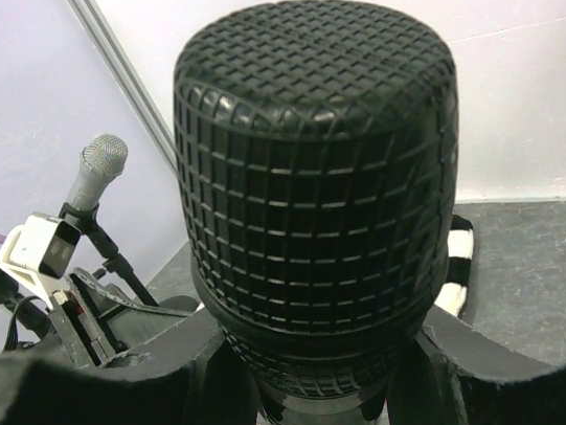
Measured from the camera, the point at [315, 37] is 0.059 m away.
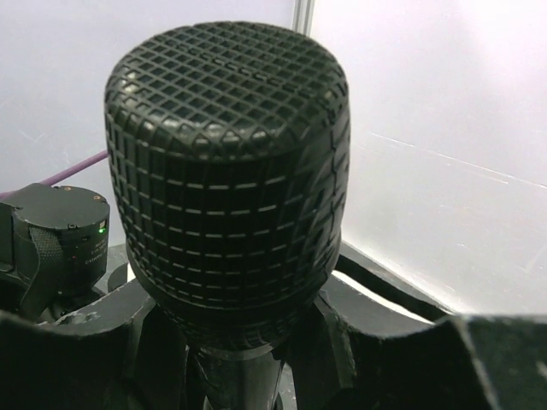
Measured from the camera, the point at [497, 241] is 0.609 m away.
